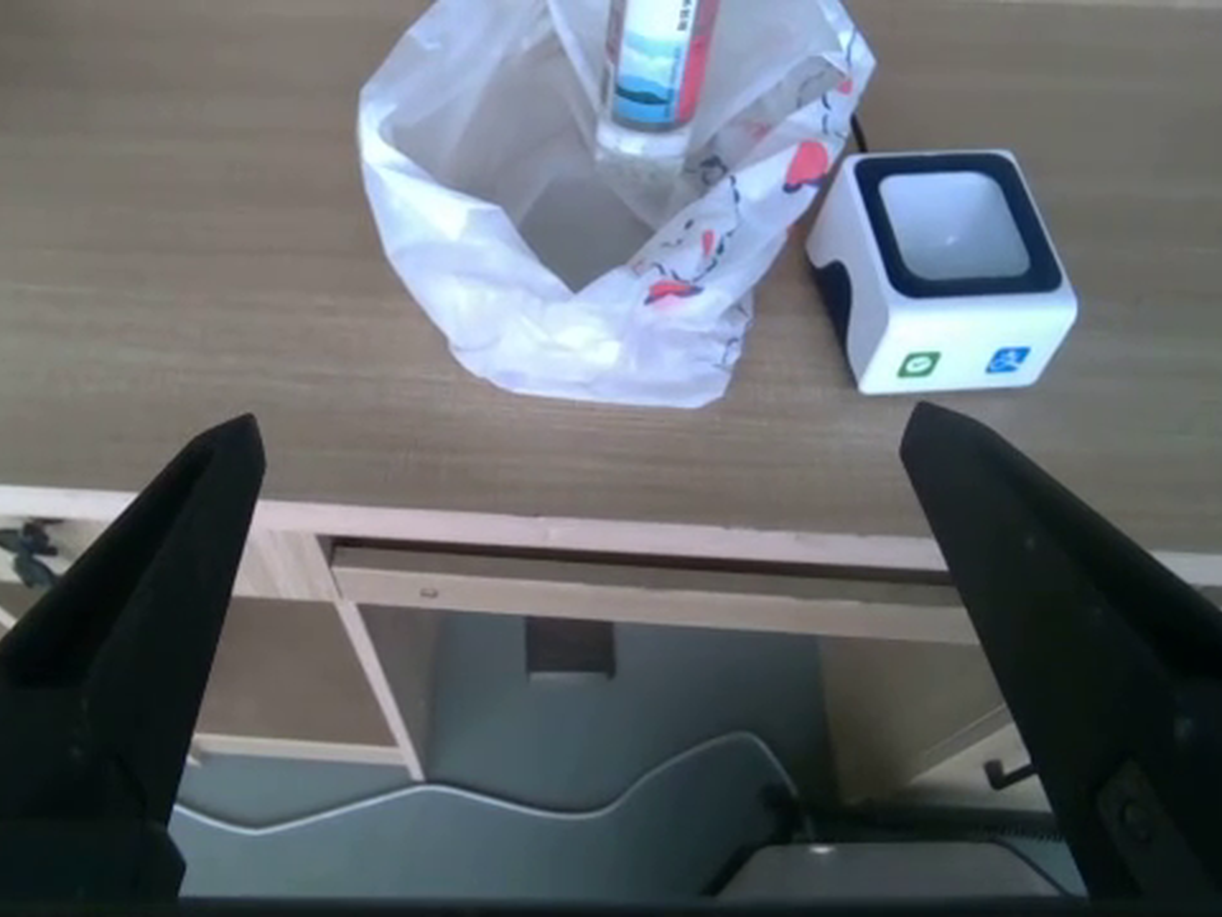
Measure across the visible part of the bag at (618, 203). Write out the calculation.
Actual size ≈ 22.2 cm
Edges: (372, 203), (808, 203)
Apparent size = 808 - 372 = 436 px
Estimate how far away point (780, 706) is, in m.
1.047
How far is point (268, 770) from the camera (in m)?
1.002
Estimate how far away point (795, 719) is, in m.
1.037
